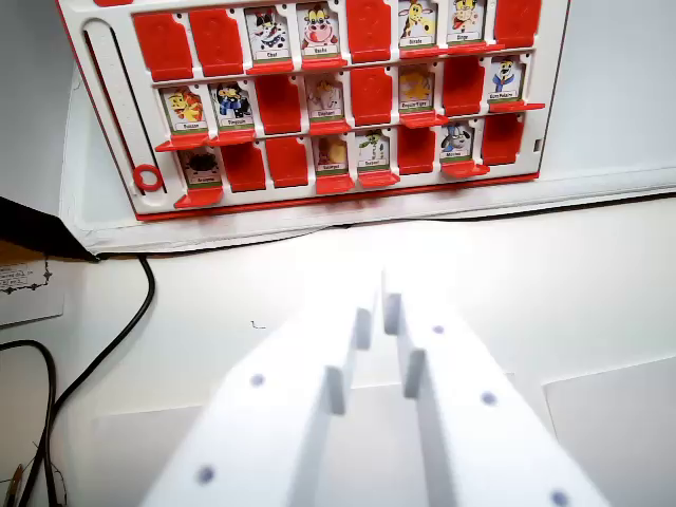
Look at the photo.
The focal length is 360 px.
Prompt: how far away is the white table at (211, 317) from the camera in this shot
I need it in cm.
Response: about 27.7 cm

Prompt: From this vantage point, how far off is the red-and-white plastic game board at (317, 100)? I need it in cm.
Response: about 25.5 cm

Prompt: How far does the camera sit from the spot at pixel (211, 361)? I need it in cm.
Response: about 26.6 cm

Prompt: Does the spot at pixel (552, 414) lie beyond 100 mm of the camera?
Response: yes

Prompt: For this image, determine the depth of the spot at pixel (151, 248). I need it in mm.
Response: about 282 mm

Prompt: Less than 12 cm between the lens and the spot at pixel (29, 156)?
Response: no

